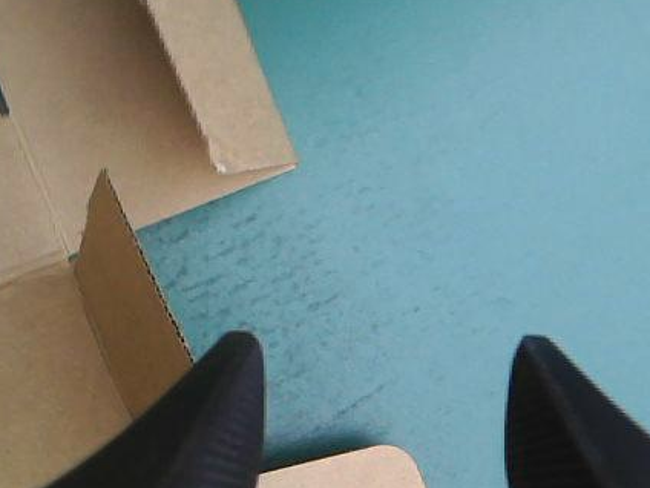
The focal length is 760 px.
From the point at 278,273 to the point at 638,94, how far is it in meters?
0.230

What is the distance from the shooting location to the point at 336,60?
35.8 centimetres

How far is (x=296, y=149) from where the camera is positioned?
358 millimetres

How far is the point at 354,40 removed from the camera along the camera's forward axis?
0.365 m

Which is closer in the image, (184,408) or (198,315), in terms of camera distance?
(184,408)

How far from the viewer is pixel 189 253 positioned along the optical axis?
1.093 ft

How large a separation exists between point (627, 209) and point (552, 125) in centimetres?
6.3

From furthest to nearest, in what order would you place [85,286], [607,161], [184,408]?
[607,161]
[85,286]
[184,408]

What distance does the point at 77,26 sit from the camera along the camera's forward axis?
1.082 feet

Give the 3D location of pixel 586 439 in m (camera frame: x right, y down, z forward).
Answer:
(0.030, 0.022, 0.088)

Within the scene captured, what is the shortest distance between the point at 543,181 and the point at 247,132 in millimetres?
158

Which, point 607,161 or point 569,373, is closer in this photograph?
point 569,373

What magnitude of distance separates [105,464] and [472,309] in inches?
11.87

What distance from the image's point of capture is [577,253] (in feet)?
1.286

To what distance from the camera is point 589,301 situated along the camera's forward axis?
39.1 centimetres

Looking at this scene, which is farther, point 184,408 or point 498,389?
point 498,389

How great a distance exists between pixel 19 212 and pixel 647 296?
1.022 feet

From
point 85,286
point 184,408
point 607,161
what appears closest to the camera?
point 184,408

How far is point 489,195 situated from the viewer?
1.246ft

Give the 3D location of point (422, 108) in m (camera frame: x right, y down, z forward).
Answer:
(0.049, -0.068, 0.373)

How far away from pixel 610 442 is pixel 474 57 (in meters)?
0.323

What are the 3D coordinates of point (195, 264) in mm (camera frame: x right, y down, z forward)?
(-56, 9, 334)

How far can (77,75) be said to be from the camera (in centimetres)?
32.8
